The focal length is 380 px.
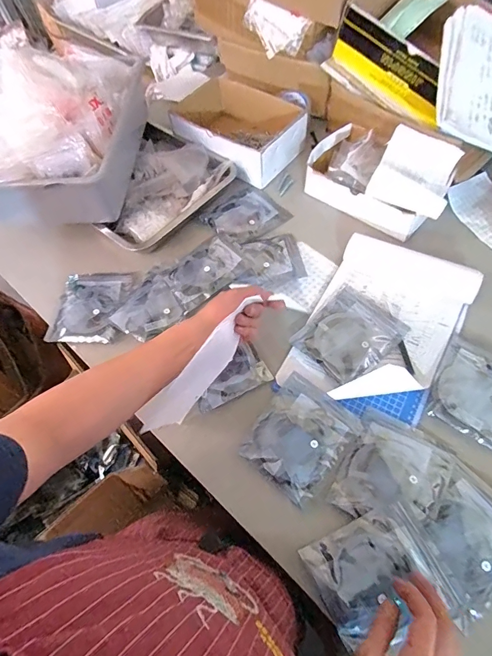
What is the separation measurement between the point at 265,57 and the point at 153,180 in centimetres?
37.5

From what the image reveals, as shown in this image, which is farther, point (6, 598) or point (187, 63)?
point (187, 63)

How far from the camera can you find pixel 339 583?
449 millimetres

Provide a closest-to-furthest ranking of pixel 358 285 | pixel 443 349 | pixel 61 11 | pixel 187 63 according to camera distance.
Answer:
pixel 443 349, pixel 358 285, pixel 187 63, pixel 61 11

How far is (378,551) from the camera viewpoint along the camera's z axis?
1.517 ft

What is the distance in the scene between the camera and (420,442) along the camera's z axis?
20.88 inches

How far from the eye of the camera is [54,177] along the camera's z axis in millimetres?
623

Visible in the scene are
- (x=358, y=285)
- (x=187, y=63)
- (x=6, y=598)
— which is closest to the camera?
(x=6, y=598)

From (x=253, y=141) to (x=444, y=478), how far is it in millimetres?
782

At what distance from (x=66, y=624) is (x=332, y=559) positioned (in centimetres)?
35.4

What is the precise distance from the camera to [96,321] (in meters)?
0.663

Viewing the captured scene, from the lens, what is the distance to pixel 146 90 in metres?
1.166

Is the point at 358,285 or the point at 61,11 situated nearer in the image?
the point at 358,285

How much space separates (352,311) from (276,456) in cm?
27.0

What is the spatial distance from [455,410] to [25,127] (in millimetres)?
776

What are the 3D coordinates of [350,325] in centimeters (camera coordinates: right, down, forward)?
(16.8, -0.4, 61.2)

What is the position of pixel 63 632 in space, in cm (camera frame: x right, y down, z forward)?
(-9.5, 15.9, 19.9)

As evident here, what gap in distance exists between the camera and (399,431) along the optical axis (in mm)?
542

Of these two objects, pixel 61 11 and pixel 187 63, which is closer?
pixel 187 63

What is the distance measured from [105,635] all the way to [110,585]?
0.038m

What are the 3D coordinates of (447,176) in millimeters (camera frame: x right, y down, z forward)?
(361, -272, 684)

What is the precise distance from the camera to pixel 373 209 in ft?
2.289

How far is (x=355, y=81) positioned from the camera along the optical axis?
782mm
